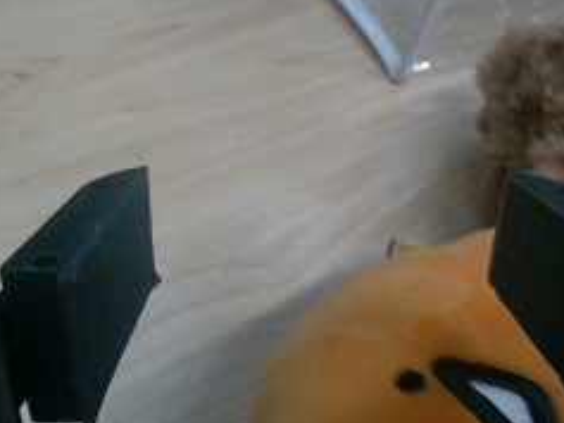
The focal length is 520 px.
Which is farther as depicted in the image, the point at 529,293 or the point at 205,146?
the point at 205,146

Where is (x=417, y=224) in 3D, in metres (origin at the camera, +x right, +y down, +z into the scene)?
(0.063, 0.006, 0.242)

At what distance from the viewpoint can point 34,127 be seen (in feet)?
0.810

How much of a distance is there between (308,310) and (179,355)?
0.052 m

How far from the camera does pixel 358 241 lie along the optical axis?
9.19 inches

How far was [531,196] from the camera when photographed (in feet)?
0.303

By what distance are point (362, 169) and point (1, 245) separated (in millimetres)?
166

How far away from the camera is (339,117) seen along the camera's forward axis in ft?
0.898

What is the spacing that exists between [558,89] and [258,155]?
13.2 cm

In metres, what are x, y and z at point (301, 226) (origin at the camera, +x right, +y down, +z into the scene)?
(0.009, 0.007, 0.233)

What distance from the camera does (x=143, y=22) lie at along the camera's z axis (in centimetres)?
29.8

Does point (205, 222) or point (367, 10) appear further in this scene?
point (367, 10)

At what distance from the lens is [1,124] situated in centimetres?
24.5

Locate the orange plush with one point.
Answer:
[391,379]

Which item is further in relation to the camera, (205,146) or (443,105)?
(443,105)

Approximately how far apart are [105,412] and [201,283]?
0.058 meters

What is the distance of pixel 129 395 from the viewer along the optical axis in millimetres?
187

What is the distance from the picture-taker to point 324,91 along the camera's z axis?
0.283 meters
